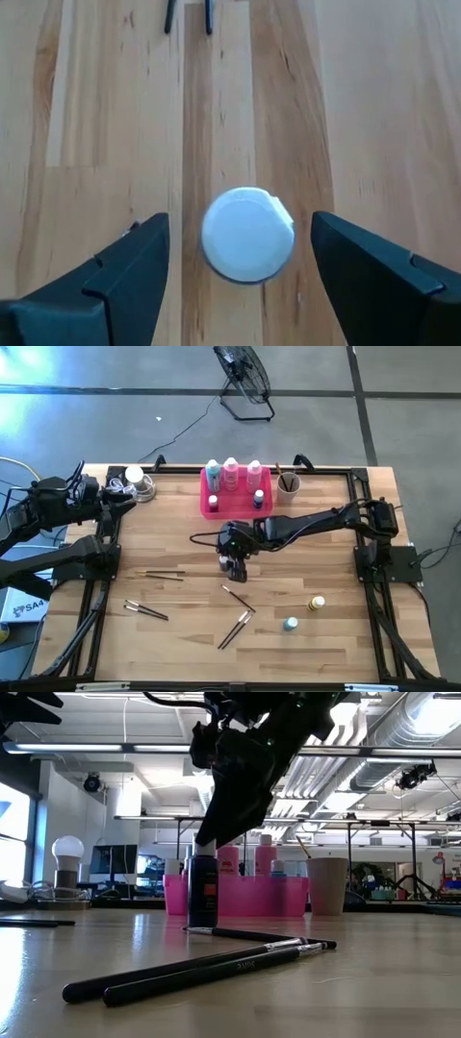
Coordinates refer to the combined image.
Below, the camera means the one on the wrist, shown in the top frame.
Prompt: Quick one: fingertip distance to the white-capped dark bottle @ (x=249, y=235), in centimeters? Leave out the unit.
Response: 1.2

